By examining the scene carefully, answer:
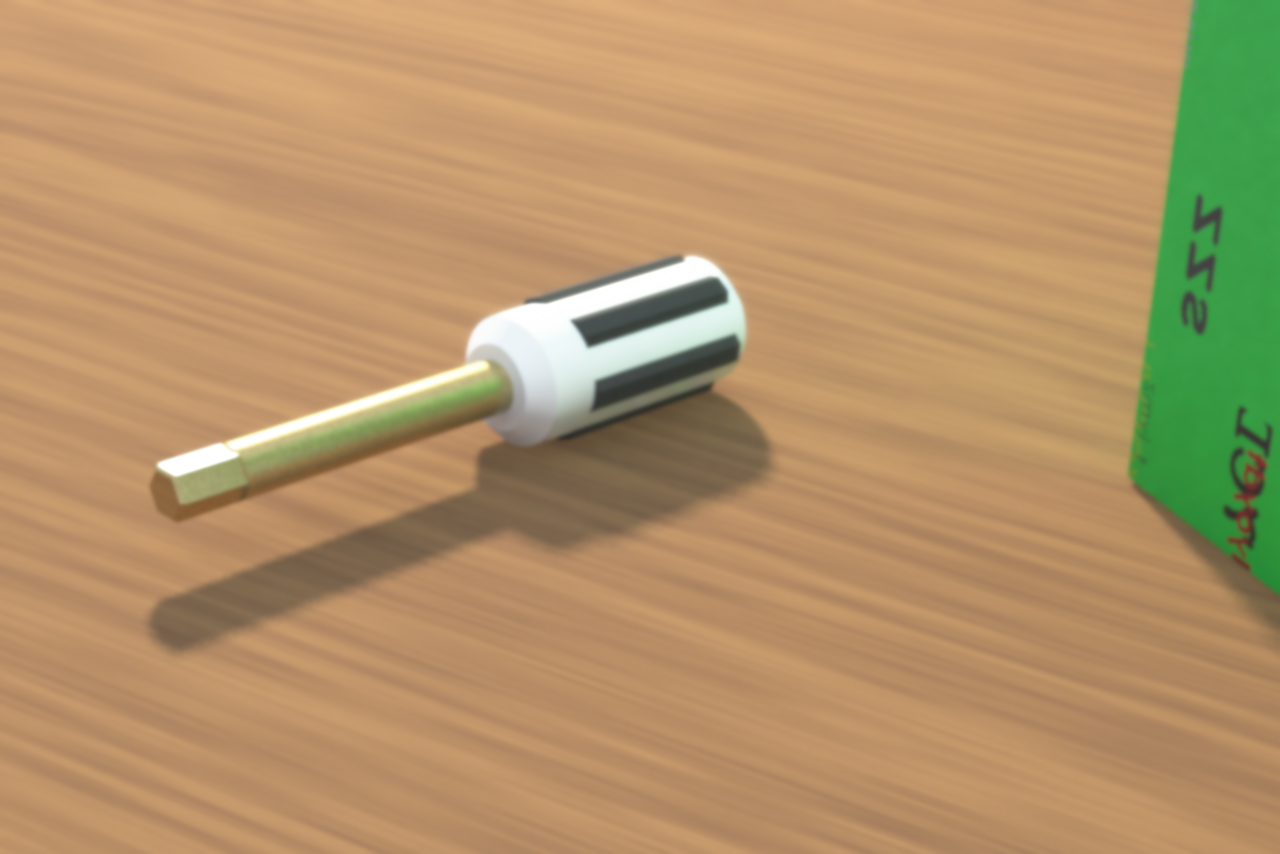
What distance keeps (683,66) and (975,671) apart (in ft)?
0.836

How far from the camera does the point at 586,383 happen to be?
1.189ft

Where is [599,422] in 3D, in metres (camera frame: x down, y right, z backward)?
(-0.001, -0.006, -0.372)

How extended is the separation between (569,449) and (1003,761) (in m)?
0.094

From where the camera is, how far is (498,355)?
361 mm

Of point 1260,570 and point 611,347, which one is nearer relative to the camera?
point 1260,570

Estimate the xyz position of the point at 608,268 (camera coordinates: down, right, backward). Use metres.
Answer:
(-0.026, -0.005, -0.436)

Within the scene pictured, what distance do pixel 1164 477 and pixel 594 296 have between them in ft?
0.270

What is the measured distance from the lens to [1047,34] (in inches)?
23.02

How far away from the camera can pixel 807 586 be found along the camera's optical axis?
335 mm

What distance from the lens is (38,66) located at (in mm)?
525

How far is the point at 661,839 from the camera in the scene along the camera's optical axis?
0.918 feet

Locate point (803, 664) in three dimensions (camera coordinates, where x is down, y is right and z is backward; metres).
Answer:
(0.028, 0.020, -0.316)

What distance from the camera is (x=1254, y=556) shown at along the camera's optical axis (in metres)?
0.342

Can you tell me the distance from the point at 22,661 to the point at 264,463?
0.137 feet

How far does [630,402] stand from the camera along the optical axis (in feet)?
1.221

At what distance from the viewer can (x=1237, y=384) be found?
0.341m

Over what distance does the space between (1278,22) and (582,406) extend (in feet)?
0.346

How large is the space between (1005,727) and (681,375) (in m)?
0.089

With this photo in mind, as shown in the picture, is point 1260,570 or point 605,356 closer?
point 1260,570
